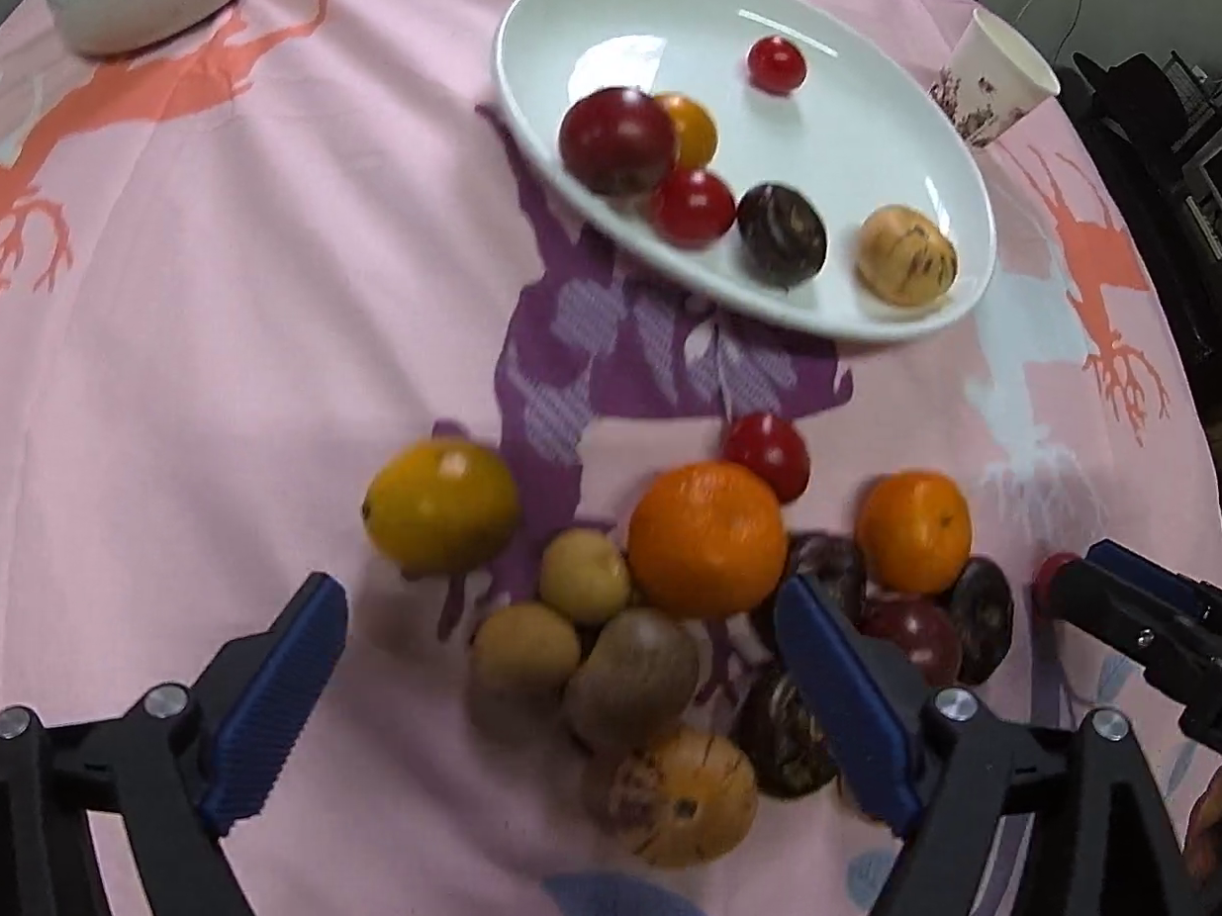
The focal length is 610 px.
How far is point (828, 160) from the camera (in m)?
0.268
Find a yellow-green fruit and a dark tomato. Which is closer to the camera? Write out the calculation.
Yellow-green fruit: pixel (440, 509), depth ≈ 15.2 cm
Dark tomato: pixel (765, 442), depth ≈ 18.3 cm
Comparison: 15.2 < 18.3
Closer to the camera: yellow-green fruit
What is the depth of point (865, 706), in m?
0.075
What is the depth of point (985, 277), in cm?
21.9
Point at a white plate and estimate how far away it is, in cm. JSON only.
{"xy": [858, 138], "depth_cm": 28.1}
